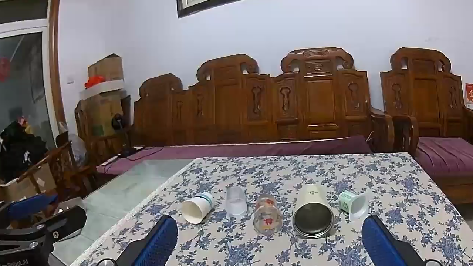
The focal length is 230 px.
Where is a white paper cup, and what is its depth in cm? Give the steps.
Position in the image: (197, 207)
Edges: (193, 196), (204, 218)
Span in pixels = √((204 − 193)² + (218 − 196)²) = 25 px
Real span ≈ 6.4 cm
Distance = focal length × real span / span in pixels = 230 × 6.4 / 25 = 58.9 cm
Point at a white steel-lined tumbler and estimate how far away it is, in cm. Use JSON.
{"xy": [313, 214], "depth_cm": 49.9}
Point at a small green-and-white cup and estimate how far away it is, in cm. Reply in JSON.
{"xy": [354, 204], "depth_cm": 52.3}
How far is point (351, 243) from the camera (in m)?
0.44
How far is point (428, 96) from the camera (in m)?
1.32
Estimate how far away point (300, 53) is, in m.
1.52
